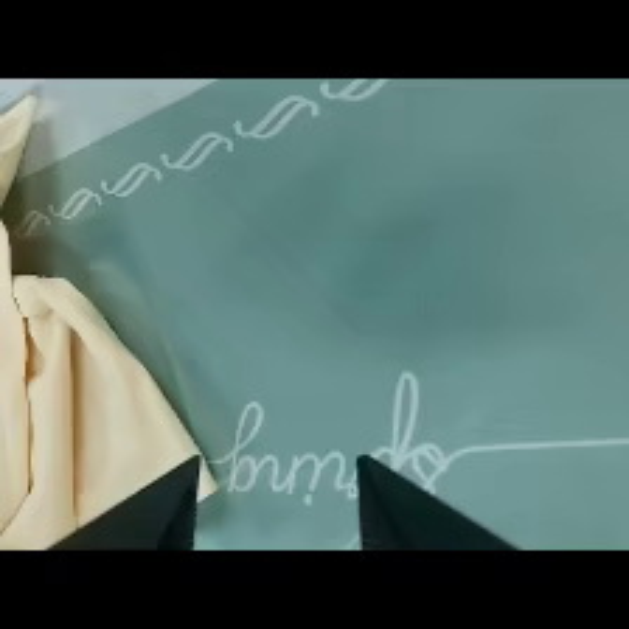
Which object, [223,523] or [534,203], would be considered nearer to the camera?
[534,203]

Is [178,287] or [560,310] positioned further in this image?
[178,287]

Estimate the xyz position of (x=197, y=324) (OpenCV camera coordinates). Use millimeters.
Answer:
(-31, -10, 263)

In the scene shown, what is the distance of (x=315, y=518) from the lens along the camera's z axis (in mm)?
256

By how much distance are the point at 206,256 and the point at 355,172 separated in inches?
2.81

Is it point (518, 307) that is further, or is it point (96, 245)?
point (96, 245)

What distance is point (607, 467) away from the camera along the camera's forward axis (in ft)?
0.621

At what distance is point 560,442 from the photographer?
0.639 feet

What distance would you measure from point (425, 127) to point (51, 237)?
7.17 inches

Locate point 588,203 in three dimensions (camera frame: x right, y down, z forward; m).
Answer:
(0.084, -0.039, 0.173)

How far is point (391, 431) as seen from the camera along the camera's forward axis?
226mm

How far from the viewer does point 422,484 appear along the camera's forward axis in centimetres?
22.5

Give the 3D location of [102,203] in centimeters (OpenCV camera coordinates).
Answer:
(-7.2, -6.2, 27.4)

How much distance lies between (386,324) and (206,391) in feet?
0.293

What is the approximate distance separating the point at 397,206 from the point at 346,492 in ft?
0.356

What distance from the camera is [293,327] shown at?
0.237m

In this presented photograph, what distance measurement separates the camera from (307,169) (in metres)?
0.216

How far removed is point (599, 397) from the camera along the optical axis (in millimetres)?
185

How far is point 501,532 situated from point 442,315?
75 millimetres

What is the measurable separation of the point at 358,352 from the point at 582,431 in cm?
7.4

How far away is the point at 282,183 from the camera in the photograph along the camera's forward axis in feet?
0.731
